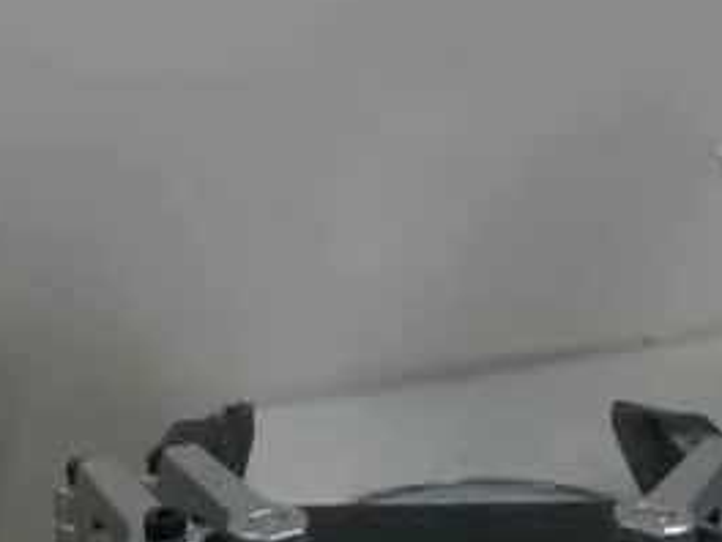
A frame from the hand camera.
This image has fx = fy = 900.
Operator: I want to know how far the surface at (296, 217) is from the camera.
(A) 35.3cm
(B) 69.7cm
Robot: B
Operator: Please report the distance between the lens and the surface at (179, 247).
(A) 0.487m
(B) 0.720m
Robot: B
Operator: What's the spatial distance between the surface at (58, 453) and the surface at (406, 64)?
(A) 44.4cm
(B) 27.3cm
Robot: A
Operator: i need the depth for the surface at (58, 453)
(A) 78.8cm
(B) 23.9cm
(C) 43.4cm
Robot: A
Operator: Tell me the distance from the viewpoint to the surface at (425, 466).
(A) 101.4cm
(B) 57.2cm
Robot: B
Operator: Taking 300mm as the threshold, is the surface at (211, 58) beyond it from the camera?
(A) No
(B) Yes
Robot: B
